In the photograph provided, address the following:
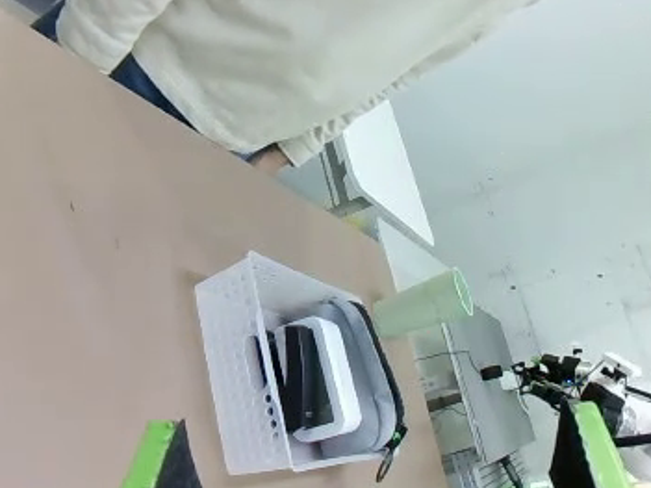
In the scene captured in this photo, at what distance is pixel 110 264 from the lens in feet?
1.831

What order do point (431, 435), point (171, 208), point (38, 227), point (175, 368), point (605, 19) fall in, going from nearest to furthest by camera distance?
point (38, 227), point (175, 368), point (171, 208), point (431, 435), point (605, 19)

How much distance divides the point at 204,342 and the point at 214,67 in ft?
1.032

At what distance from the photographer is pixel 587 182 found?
387.0 cm

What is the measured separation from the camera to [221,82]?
0.766m

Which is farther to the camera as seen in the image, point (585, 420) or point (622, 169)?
point (622, 169)

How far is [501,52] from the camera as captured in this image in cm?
326.1

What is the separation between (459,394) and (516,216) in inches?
82.95

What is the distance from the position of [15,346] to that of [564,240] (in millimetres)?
3775

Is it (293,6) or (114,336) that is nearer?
(114,336)

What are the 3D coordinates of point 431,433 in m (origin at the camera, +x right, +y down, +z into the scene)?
(0.193, 0.347, 1.189)

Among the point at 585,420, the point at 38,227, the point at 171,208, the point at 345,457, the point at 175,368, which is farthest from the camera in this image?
the point at 345,457

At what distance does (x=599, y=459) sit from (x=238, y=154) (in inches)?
32.36

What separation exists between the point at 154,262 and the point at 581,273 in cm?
350.4

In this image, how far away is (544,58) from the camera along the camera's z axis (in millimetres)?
3298

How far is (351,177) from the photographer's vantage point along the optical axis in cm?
139.2

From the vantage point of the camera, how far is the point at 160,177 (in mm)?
679

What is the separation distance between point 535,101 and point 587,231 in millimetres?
838

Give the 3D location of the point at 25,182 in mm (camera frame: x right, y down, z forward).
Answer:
(-235, -47, 489)

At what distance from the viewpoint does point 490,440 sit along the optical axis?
221.8 centimetres

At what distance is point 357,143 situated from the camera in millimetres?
1480

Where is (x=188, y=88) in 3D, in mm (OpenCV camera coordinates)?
(-161, -182, 764)
